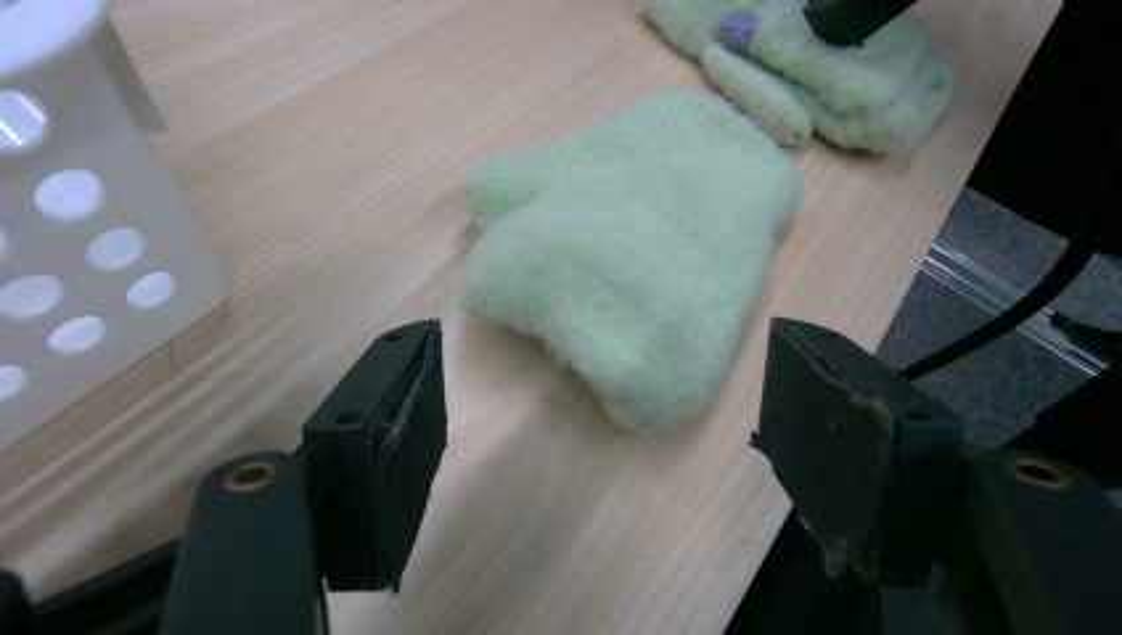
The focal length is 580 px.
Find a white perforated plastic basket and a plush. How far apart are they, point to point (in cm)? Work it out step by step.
White perforated plastic basket: pixel (109, 276), depth ≈ 10.8 cm
Plush: pixel (633, 215), depth ≈ 15.2 cm
Offset across the image ≈ 10.7 cm
Depth offset = 15.2 - 10.8 = 4.4 cm
Straight-line distance = √(offset across the image² + depth offset²) = √(10.7² + 4.4²) = 11.6 cm
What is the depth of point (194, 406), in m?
0.13
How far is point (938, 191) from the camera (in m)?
0.21
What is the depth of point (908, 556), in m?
0.07
